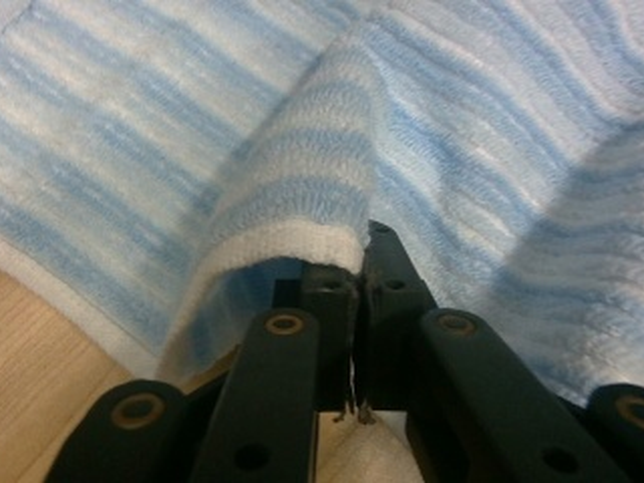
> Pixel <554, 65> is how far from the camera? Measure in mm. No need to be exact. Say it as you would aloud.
one hundred forty-nine millimetres
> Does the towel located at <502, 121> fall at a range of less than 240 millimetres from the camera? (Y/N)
Y
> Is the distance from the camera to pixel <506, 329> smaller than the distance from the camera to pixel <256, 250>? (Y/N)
N
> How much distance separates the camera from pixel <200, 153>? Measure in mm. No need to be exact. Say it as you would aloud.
one hundred thirty-four millimetres
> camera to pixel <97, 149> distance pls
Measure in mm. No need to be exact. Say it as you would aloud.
one hundred thirty-two millimetres
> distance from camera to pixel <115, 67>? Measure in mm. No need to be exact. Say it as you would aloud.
one hundred thirty-six millimetres
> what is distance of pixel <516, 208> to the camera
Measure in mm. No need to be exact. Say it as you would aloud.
one hundred thirty-nine millimetres
